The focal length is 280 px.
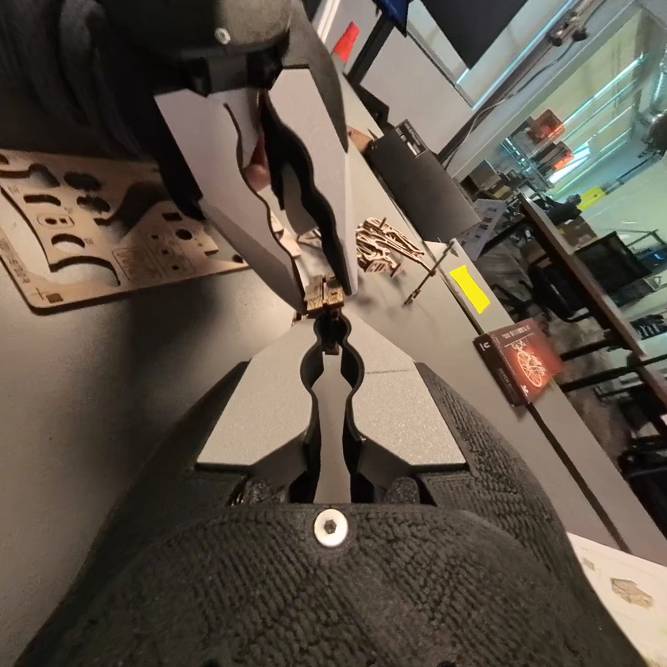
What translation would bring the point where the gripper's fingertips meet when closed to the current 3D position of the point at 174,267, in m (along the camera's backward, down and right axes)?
(-0.009, -0.025, -0.092)

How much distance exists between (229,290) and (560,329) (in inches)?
196.67

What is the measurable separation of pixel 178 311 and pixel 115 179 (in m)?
0.093

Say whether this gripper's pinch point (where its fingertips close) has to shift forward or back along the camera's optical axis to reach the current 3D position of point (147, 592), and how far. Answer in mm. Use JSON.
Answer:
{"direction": "back", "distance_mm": 110}

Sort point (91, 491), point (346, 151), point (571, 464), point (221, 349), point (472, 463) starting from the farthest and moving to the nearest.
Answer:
point (571, 464)
point (221, 349)
point (346, 151)
point (91, 491)
point (472, 463)

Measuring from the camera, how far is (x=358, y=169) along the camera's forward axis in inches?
16.35

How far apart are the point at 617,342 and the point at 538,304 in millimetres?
647

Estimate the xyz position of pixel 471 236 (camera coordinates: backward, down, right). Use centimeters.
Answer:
(-213.7, -74.4, 105.7)

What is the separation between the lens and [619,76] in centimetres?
450.4

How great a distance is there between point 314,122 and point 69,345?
5.63 inches

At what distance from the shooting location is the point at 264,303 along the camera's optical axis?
190mm

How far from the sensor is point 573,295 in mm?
2370

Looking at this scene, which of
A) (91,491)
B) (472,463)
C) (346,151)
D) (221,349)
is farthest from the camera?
(221,349)

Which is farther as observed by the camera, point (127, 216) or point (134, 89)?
point (127, 216)

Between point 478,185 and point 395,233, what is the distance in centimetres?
576.5

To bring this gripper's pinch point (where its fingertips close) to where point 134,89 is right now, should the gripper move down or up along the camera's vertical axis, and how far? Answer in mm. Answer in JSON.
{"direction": "up", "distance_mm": 78}

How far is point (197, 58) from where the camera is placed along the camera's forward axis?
0.366ft

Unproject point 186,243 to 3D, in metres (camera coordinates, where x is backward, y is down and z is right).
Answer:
(-0.175, -0.056, -0.092)

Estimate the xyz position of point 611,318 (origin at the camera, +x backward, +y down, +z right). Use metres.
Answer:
(-1.671, -0.090, 1.663)

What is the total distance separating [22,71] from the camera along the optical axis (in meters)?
0.143

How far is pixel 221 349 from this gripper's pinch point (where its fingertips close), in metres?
0.066

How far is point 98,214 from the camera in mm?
151

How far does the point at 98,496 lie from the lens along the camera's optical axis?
0.335 ft

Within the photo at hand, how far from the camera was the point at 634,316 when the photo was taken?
193.41 inches

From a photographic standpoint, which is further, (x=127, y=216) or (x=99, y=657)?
(x=127, y=216)

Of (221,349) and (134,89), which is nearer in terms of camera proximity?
(134,89)
